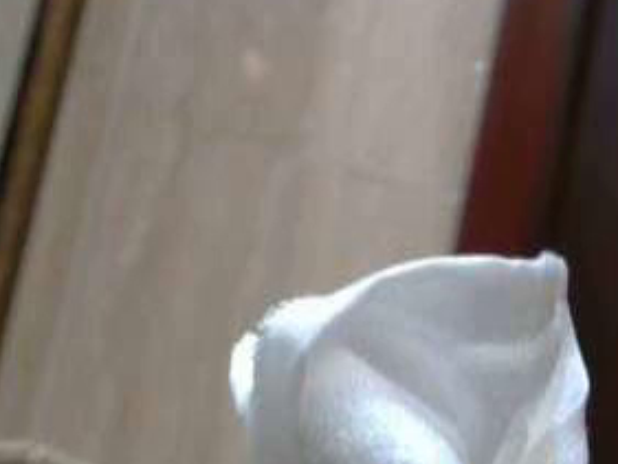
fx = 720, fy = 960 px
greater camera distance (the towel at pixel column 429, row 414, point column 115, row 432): Point column 115, row 432.
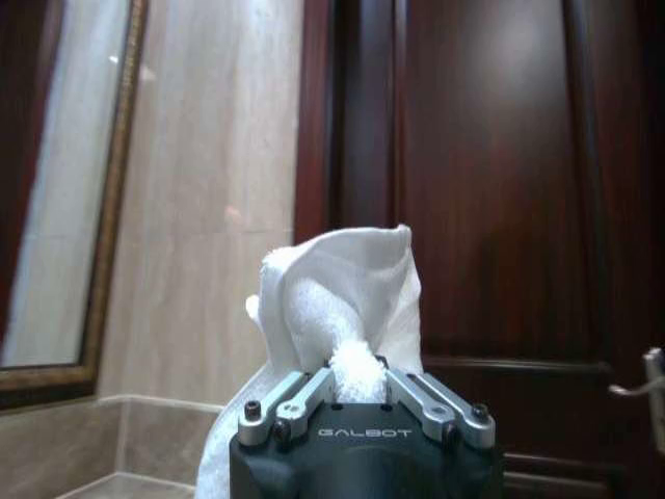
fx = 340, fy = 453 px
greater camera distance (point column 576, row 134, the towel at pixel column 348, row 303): Point column 576, row 134.
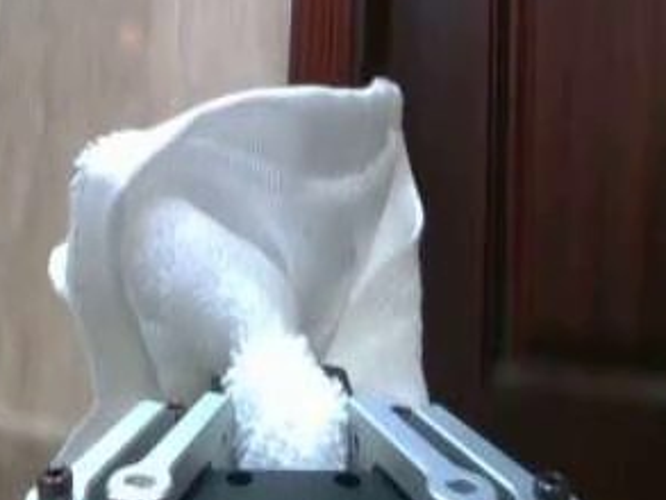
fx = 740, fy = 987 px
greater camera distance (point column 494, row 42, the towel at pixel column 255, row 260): Point column 494, row 42.
